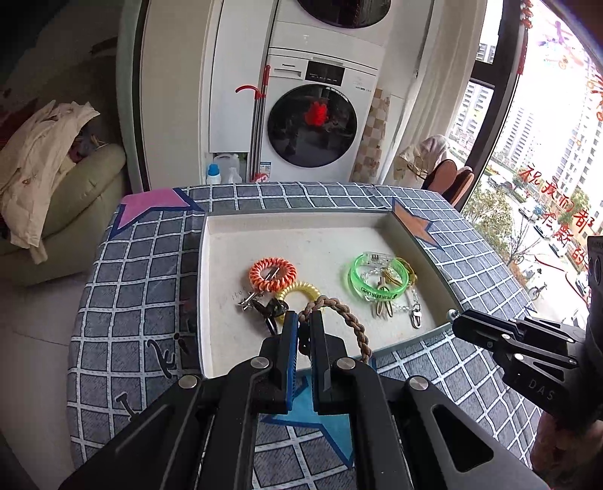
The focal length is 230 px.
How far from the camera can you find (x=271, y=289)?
0.765 feet

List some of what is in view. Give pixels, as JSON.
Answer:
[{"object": "braided cord bracelet", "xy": [352, 323]}]

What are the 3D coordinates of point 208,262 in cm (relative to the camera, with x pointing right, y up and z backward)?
(-11.5, -0.6, -26.6)

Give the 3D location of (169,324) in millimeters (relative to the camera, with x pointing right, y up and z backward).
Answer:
(-137, -68, -203)

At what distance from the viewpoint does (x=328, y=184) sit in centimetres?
45.3

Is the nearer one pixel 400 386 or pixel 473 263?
pixel 400 386

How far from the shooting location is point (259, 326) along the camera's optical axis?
221mm

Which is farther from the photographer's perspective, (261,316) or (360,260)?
(360,260)

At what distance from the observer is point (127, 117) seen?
60.5cm

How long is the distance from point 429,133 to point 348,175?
0.58 metres

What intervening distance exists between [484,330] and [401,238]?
23.4 centimetres

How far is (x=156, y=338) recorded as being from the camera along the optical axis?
0.621 ft

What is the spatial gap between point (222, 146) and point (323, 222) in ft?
3.49

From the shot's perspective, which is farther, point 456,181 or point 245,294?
point 456,181

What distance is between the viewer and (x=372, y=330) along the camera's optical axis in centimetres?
23.7

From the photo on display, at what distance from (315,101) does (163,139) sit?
2.463ft

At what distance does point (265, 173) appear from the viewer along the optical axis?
117.1cm

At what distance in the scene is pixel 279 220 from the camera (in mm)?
318
